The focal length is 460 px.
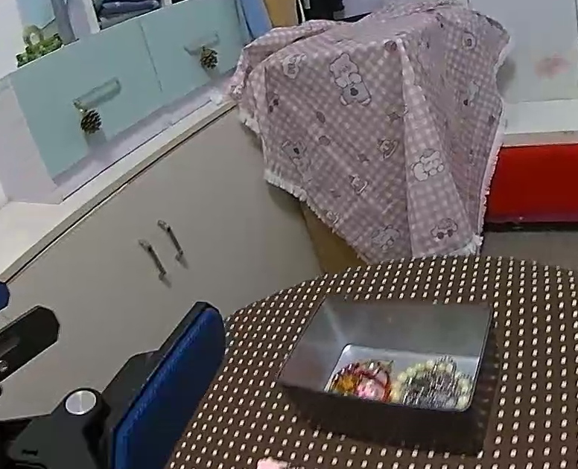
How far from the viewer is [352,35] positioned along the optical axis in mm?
1133

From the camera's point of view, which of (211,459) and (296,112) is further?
(296,112)

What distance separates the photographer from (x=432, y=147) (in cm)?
98.4

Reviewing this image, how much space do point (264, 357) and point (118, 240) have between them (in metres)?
0.586

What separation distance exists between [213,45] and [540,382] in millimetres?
1183

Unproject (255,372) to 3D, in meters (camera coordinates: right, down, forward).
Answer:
(-0.037, 0.133, 0.435)

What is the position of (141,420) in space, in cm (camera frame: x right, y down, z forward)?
(-2.9, 3.5, 7.9)

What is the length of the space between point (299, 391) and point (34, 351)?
19.1cm

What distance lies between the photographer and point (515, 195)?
1388mm

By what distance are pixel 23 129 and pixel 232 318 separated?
67.9cm

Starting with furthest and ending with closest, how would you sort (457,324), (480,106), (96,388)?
(480,106), (96,388), (457,324)

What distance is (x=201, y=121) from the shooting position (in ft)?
3.589

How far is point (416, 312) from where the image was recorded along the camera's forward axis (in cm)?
34.5

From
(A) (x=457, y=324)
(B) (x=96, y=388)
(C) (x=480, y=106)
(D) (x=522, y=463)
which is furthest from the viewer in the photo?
(C) (x=480, y=106)

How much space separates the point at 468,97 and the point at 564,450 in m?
1.186

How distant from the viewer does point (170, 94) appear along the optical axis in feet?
3.679

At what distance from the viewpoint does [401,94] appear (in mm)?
987

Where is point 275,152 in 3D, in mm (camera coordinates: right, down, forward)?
(-39, -222, 1260)

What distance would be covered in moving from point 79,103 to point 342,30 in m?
0.774

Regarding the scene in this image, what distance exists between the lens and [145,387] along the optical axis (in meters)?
0.086

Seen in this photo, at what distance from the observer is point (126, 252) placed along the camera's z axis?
939mm

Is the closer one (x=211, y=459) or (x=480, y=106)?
(x=211, y=459)

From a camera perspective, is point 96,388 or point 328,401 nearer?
point 328,401
